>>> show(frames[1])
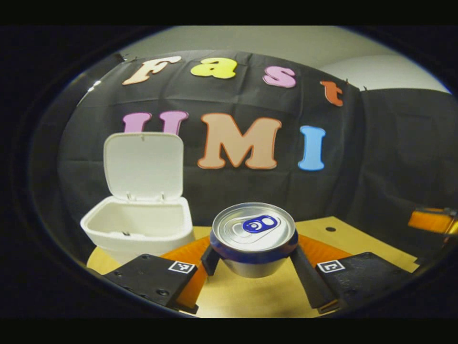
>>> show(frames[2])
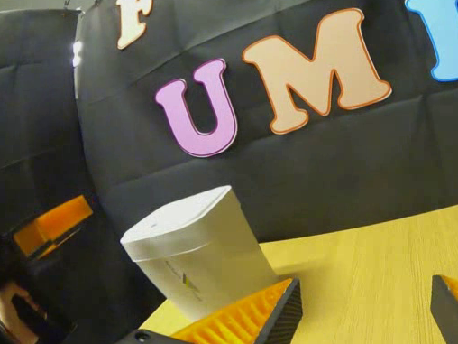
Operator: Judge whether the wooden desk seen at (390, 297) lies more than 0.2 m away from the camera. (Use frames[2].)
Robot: yes
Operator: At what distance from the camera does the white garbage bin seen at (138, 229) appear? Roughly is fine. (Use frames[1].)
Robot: The white garbage bin seen at (138, 229) lies at roughly 0.34 m from the camera.
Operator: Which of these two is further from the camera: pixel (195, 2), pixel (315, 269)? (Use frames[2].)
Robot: Ranking pixel (195, 2) and pixel (315, 269) by depth, the farther comes out as pixel (195, 2).
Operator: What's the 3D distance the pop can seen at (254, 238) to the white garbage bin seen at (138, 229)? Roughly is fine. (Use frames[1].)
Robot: The 3D distance between the pop can seen at (254, 238) and the white garbage bin seen at (138, 229) comes to 0.38 m.
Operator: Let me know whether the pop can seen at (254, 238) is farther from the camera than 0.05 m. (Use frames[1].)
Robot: yes
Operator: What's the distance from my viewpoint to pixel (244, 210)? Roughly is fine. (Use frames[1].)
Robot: From the lens, pixel (244, 210) is about 0.13 m away.
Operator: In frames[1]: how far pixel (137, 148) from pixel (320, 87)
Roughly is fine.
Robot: The actual distance between pixel (137, 148) and pixel (320, 87) is close to 0.93 m.
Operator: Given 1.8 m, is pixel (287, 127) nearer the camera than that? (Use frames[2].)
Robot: yes
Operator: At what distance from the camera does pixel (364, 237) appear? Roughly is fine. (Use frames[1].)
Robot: The camera is separated from pixel (364, 237) by 0.46 m.
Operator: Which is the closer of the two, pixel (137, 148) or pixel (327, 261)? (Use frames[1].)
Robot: Out of pixel (137, 148) and pixel (327, 261), closest to the camera is pixel (327, 261).
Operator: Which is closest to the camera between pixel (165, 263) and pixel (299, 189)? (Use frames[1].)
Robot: Between pixel (165, 263) and pixel (299, 189), the one more in the foreground is pixel (165, 263).
